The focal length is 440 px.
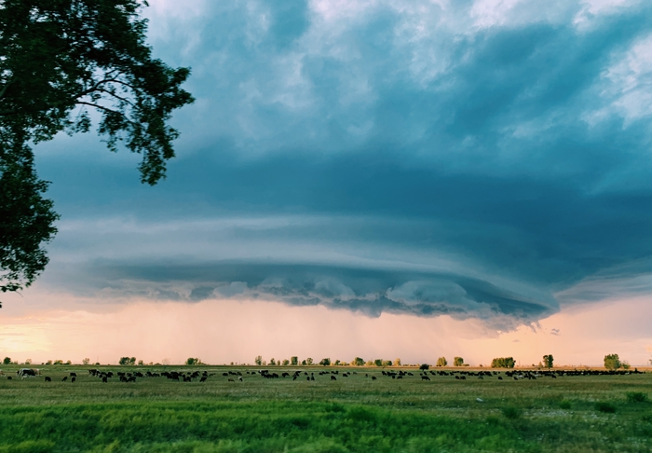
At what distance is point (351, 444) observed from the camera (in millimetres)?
17281

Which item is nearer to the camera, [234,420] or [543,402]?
[234,420]

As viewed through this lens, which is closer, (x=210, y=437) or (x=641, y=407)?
(x=210, y=437)

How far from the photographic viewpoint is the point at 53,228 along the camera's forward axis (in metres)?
26.7

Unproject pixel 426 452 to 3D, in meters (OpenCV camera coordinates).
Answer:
(3.72, 8.40, 16.53)

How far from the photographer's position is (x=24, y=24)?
18.1 m

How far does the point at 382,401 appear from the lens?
37625 millimetres

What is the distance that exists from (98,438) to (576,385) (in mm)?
70932

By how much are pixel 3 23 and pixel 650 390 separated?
74229 millimetres

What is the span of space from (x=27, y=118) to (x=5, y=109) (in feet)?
9.90

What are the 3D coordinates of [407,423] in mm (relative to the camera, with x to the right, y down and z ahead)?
(3953, 9555, 21562)

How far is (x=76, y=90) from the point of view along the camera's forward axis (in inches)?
817

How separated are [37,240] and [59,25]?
1292 centimetres

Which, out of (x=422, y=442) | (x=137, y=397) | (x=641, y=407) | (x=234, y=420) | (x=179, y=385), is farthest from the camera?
(x=179, y=385)

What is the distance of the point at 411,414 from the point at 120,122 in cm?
2165

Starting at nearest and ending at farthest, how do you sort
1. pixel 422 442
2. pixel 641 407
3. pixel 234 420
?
1. pixel 422 442
2. pixel 234 420
3. pixel 641 407

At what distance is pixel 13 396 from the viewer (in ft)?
140

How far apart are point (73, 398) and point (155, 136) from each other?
102 ft

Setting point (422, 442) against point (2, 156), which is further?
point (2, 156)

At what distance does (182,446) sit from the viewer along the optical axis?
16.6m

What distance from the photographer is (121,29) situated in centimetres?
1947

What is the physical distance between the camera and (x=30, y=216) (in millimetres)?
25672

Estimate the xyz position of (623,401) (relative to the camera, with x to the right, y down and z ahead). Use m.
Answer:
(24.20, 14.20, 36.16)
